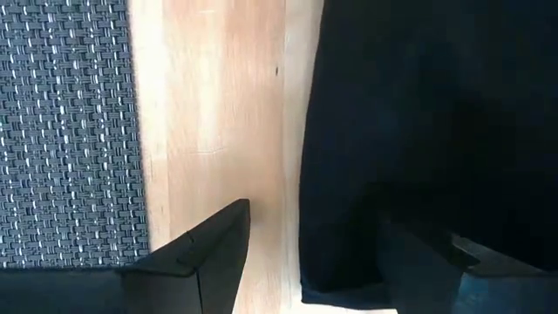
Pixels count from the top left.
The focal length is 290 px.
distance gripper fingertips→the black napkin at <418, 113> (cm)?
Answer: I estimate 5.4 centimeters.
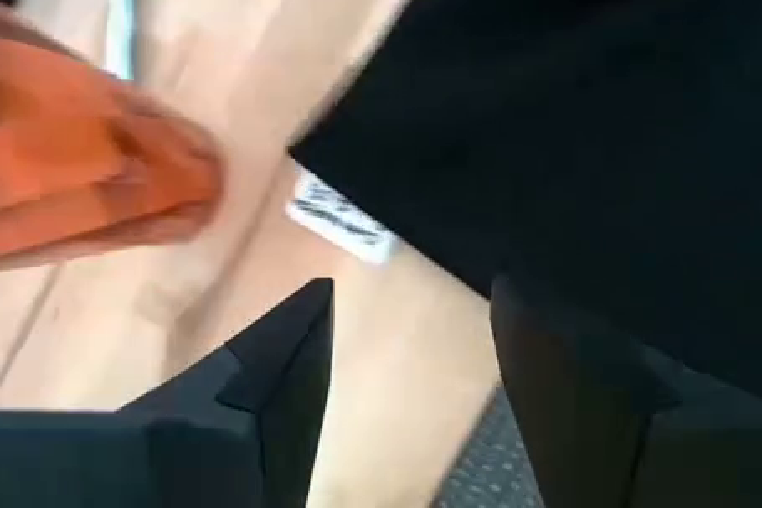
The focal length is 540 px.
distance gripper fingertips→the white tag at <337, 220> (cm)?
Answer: I estimate 14.6 centimeters.
